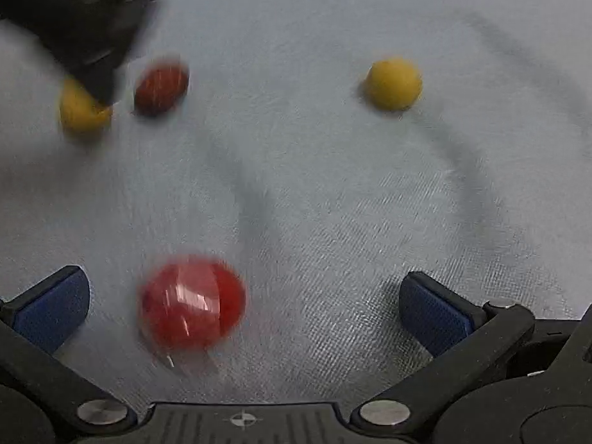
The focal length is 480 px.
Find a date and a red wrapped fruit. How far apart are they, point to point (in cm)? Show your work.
Date: pixel (160, 88), depth ≈ 22.2 cm
Red wrapped fruit: pixel (193, 303), depth ≈ 13.4 cm
Difference across the image ≈ 7.9 cm
Depth difference = 22.2 − 13.4 = 8.8 cm
Straight-line distance = √(difference across the image² + depth difference²) = √(7.9² + 8.8²) = 11.8 cm
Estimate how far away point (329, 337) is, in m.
0.139
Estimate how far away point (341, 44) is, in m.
0.262
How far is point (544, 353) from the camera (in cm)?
7.7
